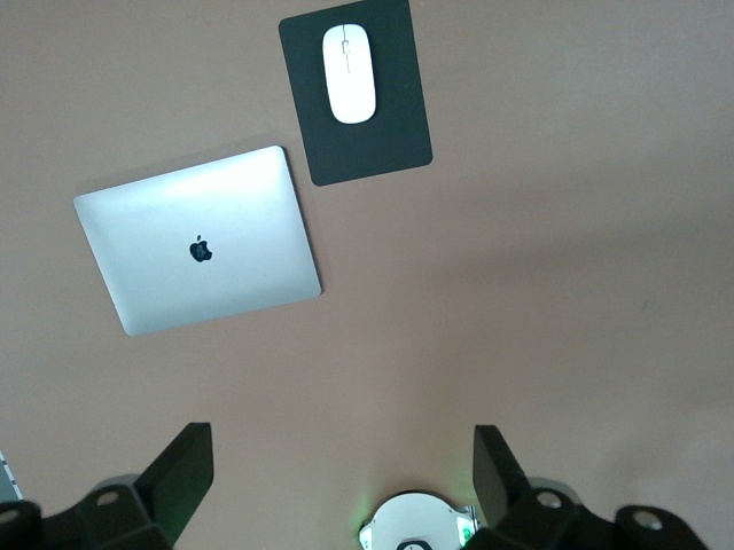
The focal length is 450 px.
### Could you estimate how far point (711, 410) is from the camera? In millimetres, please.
673 millimetres

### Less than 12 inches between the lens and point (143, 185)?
no

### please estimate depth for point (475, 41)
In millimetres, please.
549 millimetres

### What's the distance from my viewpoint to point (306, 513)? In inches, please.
29.3 inches

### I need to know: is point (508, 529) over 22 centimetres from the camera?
no

